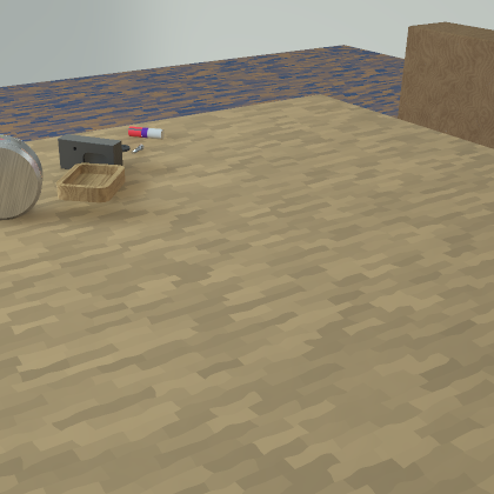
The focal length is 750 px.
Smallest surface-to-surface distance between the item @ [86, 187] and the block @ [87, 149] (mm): 8 mm
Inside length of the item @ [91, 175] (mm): 68 mm
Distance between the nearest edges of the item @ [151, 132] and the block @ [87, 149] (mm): 130 mm
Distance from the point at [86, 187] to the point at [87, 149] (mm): 101 mm
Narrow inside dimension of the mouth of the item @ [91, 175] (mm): 49 mm
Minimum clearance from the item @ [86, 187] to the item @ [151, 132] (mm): 162 mm
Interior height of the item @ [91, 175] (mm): 11 mm
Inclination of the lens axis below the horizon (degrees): 25 degrees
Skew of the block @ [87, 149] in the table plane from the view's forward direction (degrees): 72 degrees
